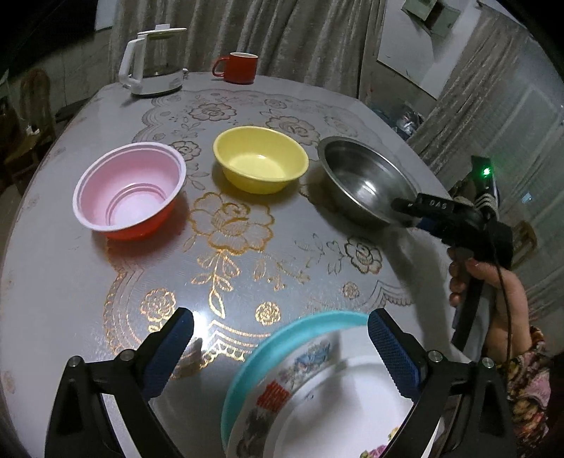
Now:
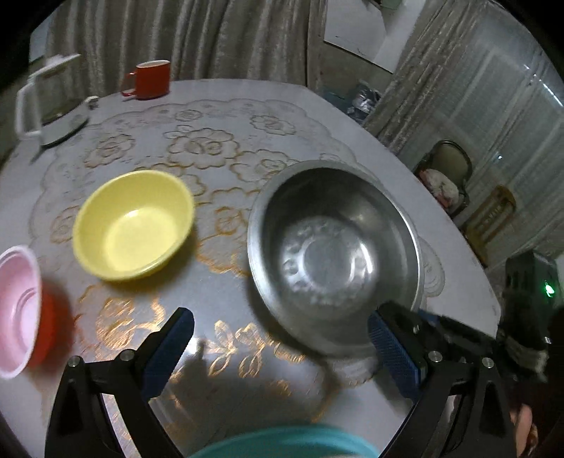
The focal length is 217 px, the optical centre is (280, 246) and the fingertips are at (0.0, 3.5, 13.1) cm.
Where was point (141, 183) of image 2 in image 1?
[264, 135]
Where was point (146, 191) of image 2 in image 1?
[265, 142]
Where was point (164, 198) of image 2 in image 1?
[279, 150]
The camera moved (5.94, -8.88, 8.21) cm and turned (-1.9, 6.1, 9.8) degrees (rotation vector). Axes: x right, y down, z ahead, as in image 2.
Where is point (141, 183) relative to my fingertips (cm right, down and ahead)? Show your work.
Match in image 1: (264, 135)
Lens distortion: too large to triangulate
Depth ~ 17.6 cm
Right of the camera ~ -13.7 cm
Down from the camera ~ -6.3 cm
From the fingertips = (right, down, depth) - fingertips = (-13.7, -6.3, 17.6) - (0.0, 3.5, 13.1) = (-13.7, -9.8, 4.5) cm
Between the fingers? no
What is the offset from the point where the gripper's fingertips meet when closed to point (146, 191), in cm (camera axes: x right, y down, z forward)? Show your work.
Match in image 1: (265, 142)
Lens distortion: too large to triangulate
Depth ~ 18.1 cm
Right of the camera ~ -13.4 cm
Down from the camera ~ -5.5 cm
From the fingertips = (right, down, depth) - fingertips = (-13.4, -5.5, 18.1) - (0.0, 3.5, 13.1) = (-13.4, -9.0, 5.0) cm
Between the fingers? no
